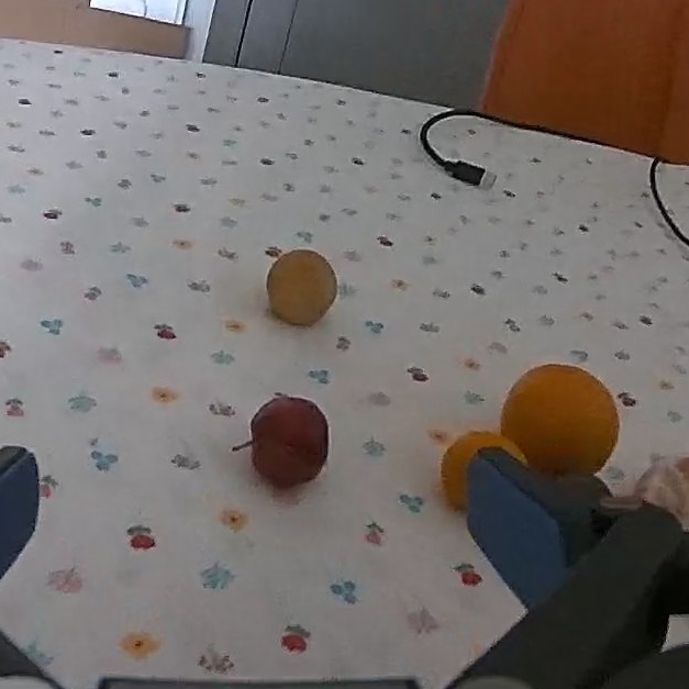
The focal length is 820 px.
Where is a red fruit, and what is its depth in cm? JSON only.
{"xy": [292, 436], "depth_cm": 21.3}
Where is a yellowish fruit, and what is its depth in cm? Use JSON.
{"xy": [560, 412], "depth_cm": 22.9}
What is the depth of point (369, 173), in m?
0.414
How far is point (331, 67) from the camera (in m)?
1.691
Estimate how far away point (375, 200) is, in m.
0.387
